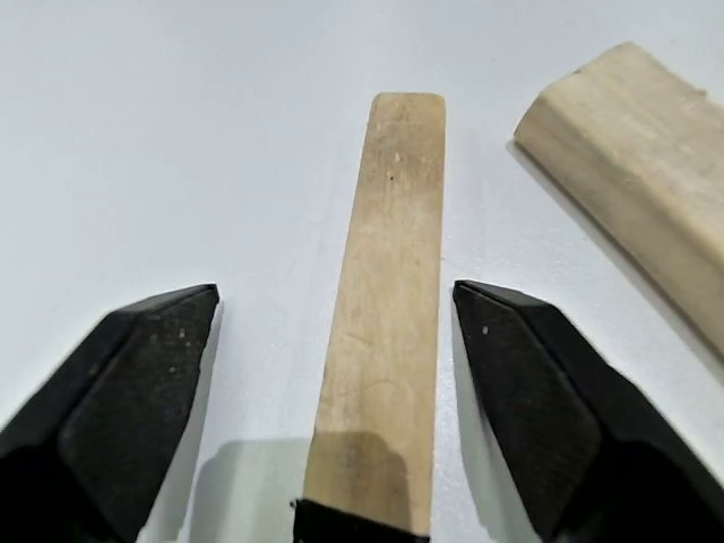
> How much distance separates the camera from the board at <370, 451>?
7.2 cm.
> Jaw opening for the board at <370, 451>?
2.5 cm.
